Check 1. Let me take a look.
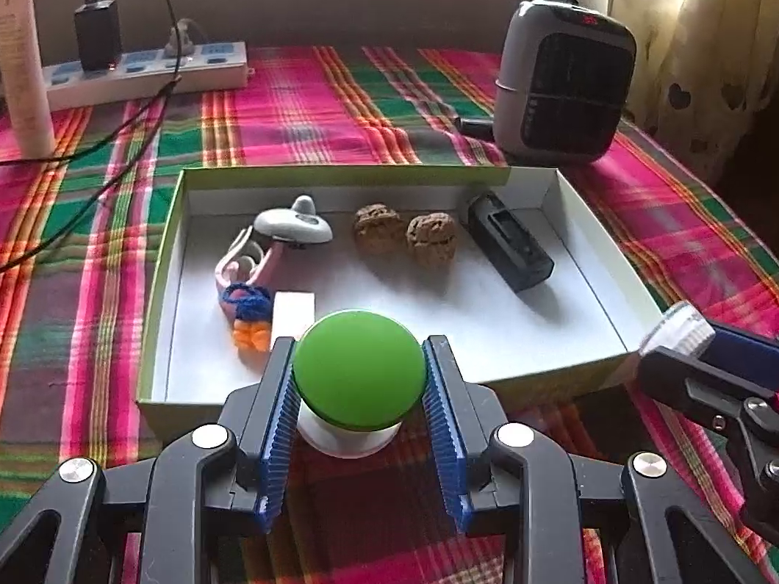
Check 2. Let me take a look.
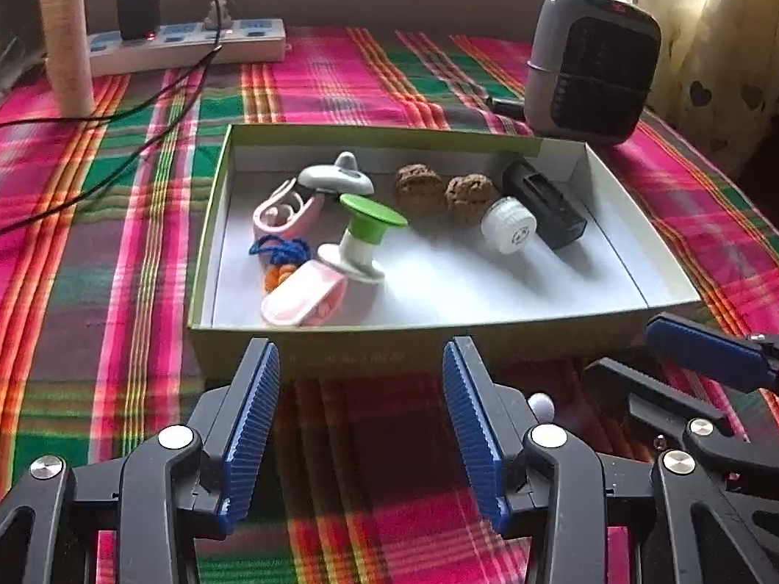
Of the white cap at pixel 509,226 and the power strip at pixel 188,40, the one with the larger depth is the power strip.
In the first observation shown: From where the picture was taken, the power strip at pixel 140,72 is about 14.7 in away.
